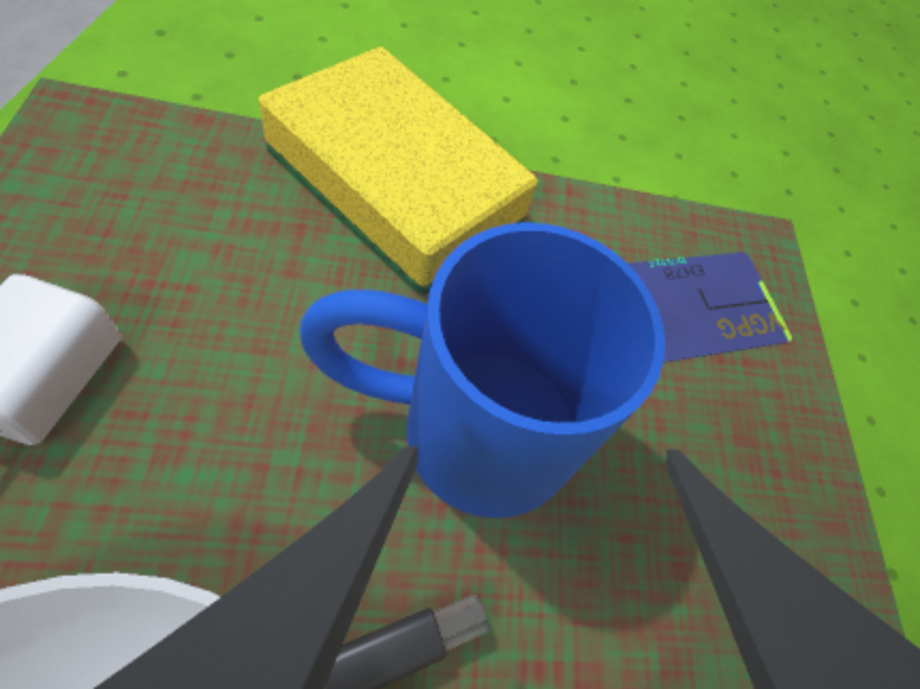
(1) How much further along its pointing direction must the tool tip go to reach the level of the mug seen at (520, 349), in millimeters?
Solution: 114 mm.
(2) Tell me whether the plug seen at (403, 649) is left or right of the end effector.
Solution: Left.
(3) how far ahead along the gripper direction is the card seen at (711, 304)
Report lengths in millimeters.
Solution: 172 mm.
